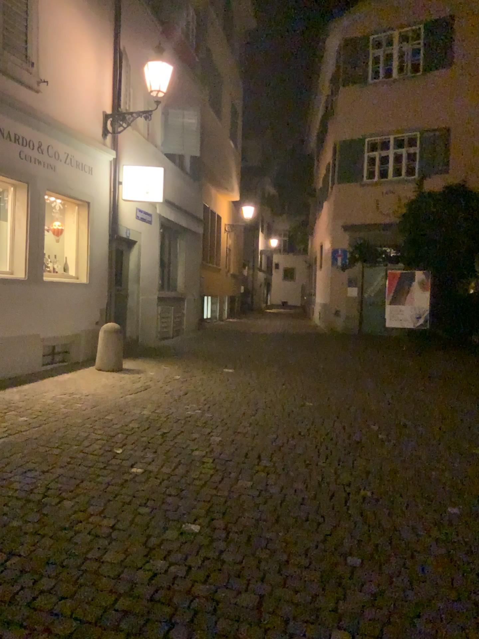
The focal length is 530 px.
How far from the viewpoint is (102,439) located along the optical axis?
454 cm

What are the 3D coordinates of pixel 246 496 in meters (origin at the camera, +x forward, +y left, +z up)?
(3.65, -0.06, -1.28)

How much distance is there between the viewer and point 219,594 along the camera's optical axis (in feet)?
8.25

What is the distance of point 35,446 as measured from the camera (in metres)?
4.23

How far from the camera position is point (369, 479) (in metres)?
4.14

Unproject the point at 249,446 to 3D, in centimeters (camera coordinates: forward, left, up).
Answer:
(468, -10, -119)

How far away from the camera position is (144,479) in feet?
12.5

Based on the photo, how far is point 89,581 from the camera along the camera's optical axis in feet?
8.34

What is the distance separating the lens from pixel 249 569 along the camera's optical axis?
2.74 meters

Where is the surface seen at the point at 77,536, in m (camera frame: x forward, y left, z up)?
(2.94, 0.90, -1.25)

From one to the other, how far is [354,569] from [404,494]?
1.24 meters

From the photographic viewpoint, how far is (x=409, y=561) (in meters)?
2.95

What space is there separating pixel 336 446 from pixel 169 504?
6.47 feet

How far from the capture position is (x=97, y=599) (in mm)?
2416
